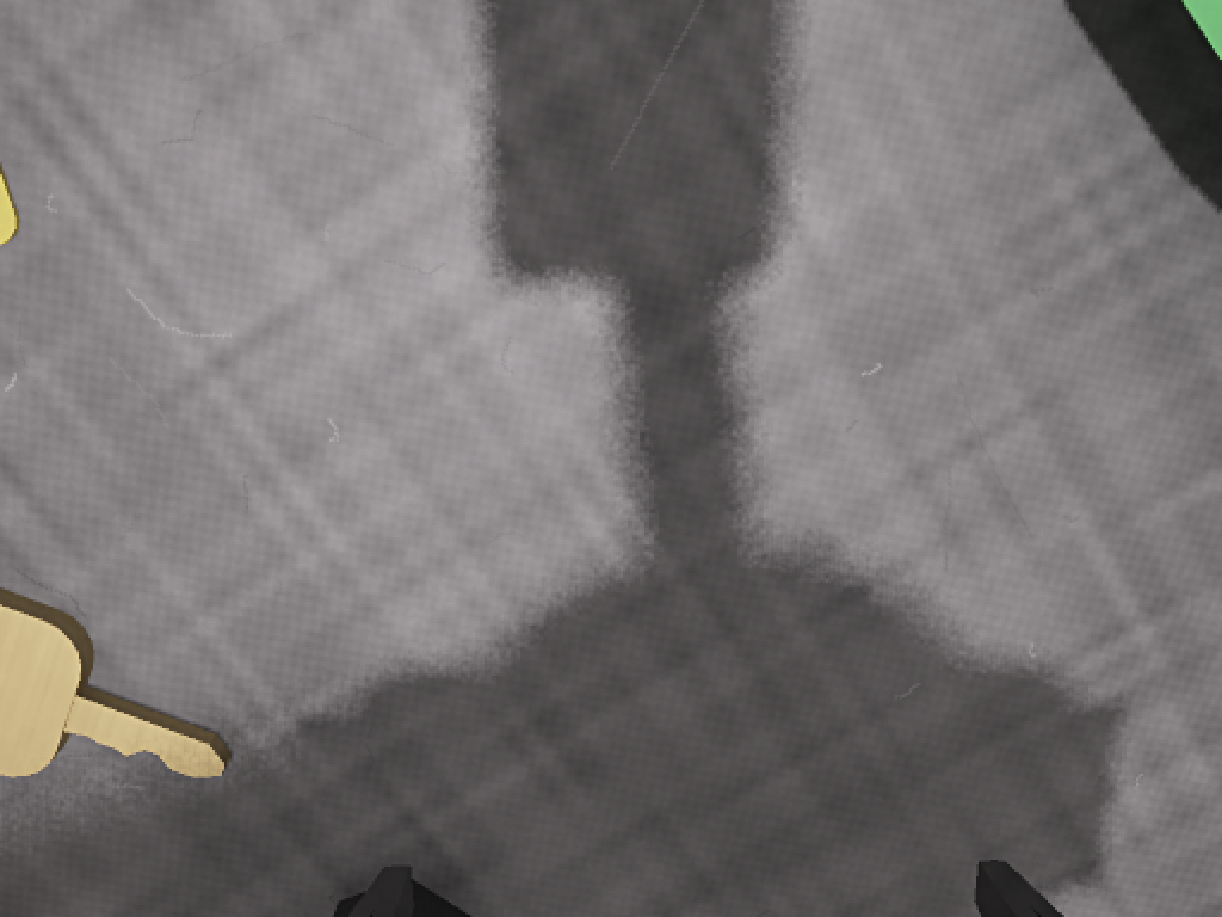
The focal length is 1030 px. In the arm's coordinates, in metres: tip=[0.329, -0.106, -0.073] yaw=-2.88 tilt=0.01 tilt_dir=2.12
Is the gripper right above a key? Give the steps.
Key: pixel (68, 703)
Spot straight below the gripper: (684, 800)
Gap right in the picture ≈ -0.082 m
Gap up in the picture ≈ 0.018 m
Picture right, in the arm's axes = (cos(yaw), sin(yaw)) = (cos(-2.88), sin(-2.88)) = (-0.966, -0.259)
Picture up, in the arm's axes = (-sin(yaw), cos(yaw)) = (0.259, -0.966)
Move = gap right * picture right + gap up * picture up = -0.082 * (-0.966, -0.259) + 0.018 * (0.259, -0.966) = (0.084, 0.004) m
New position = tip + move = (0.329, -0.106) + (0.084, 0.004) = (0.413, -0.102) m
Distance to move = sqrt(0.084^2 + 0.004^2) = 0.084 m
Lined up (within 0.02 m)? 0.084 >= 0.02, so no
